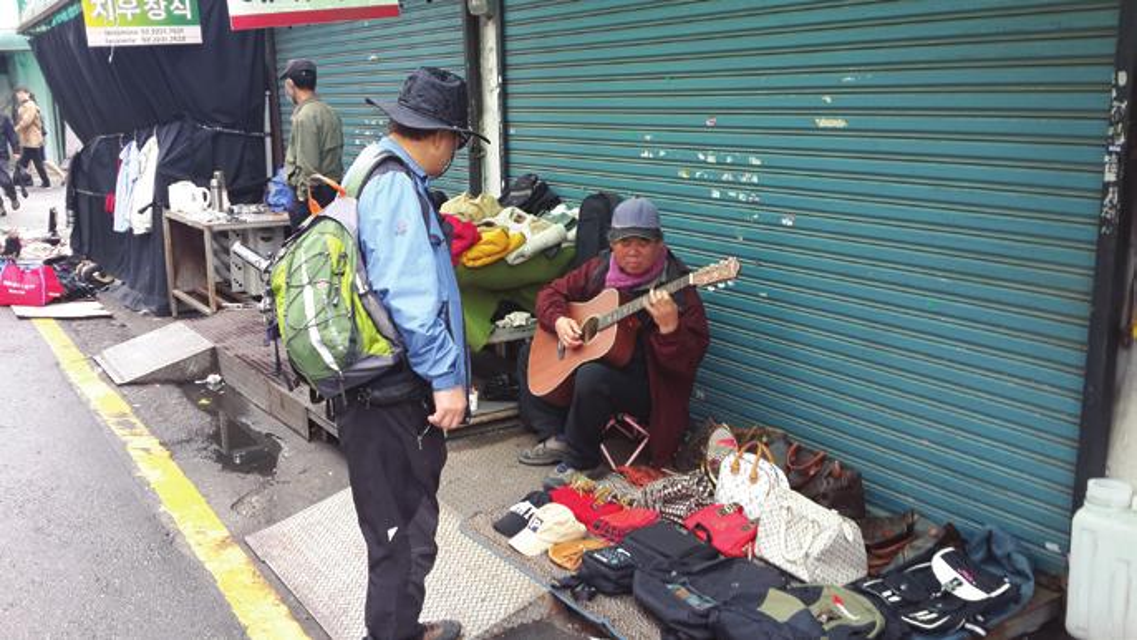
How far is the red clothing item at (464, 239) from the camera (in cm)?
512.5
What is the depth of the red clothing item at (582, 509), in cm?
414.5
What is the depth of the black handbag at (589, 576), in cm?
351.0
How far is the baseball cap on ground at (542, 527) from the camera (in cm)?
391.2
